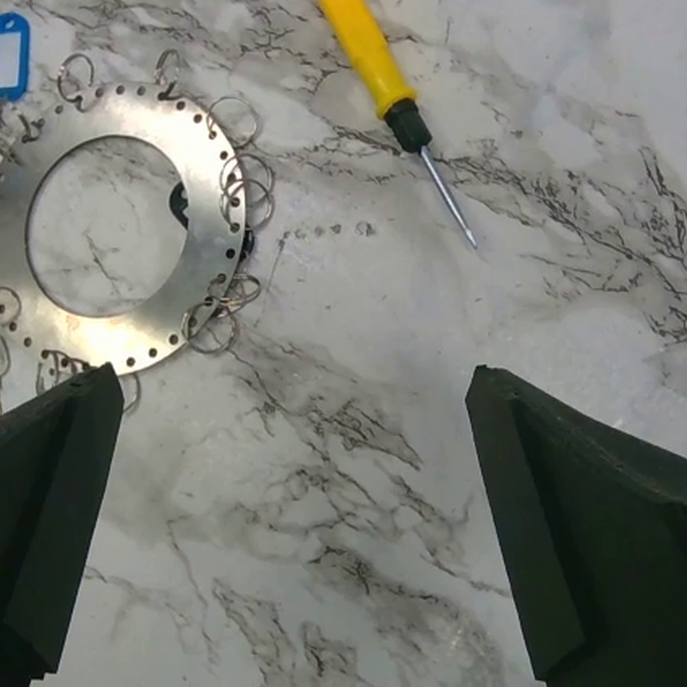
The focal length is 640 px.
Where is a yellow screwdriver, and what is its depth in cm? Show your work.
Pixel: (341, 2)
Edge pixels: (377, 111), (414, 91)
Size in pixels = √((414 − 377)² + (111 − 91)²) = 42 px
Physical size ≈ 1.7 cm
Distance = focal length × physical size / size in pixels = 640 × 1.7 / 42 = 25.9 cm
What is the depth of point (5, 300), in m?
0.305
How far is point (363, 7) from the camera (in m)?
0.269
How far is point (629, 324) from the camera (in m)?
0.245
